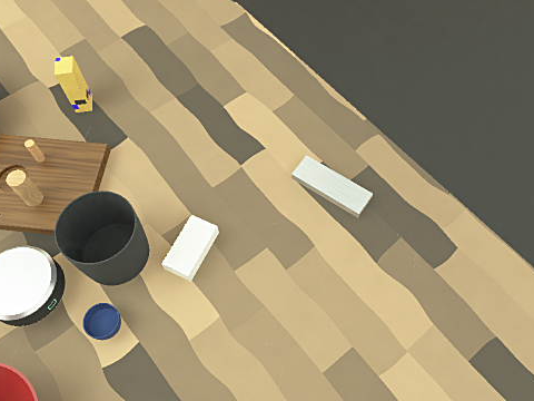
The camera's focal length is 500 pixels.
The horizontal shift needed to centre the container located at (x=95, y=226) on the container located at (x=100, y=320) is 3.3 inches.
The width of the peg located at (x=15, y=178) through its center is 0.8 inches.
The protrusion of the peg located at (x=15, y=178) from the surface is 2.0 inches.
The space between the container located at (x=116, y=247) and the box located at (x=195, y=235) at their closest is 0.9 inches.
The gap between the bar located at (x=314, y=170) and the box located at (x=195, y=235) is 4.6 inches.
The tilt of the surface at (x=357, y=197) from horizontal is 0 deg.
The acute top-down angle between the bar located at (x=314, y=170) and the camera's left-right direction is 35 deg.
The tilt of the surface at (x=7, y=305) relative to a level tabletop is 0 deg.
